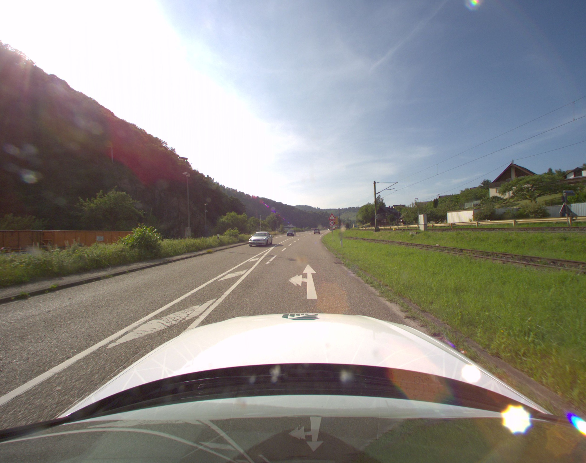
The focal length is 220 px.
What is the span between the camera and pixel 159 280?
6318 millimetres

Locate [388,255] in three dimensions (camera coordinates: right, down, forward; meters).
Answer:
(4.27, 1.18, 10.25)

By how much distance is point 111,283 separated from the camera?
6011 mm

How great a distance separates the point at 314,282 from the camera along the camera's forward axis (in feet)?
20.2

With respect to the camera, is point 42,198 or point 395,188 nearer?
point 395,188

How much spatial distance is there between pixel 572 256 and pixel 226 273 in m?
12.2

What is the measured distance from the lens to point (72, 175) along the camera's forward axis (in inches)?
2963

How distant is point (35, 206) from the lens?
2332 inches

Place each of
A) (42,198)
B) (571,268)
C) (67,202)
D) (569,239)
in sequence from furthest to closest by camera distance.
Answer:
(67,202), (42,198), (569,239), (571,268)

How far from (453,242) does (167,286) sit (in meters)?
16.2

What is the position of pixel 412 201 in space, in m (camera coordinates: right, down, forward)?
(29.46, -7.28, 55.75)

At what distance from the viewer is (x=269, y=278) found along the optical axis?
661cm

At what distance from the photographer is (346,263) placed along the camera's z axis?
363 inches

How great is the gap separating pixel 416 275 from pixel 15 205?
96.7m

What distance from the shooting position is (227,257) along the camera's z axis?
11.7 m

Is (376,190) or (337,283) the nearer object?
(337,283)

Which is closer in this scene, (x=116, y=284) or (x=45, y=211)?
(x=116, y=284)

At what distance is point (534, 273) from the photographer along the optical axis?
195 inches

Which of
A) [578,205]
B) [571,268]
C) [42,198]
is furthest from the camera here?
[42,198]

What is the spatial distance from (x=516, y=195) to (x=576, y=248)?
162 feet

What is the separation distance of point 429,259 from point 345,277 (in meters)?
3.57

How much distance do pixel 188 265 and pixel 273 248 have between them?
8.62 metres

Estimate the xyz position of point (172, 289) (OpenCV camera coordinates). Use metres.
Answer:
(-3.13, 1.47, 5.52)
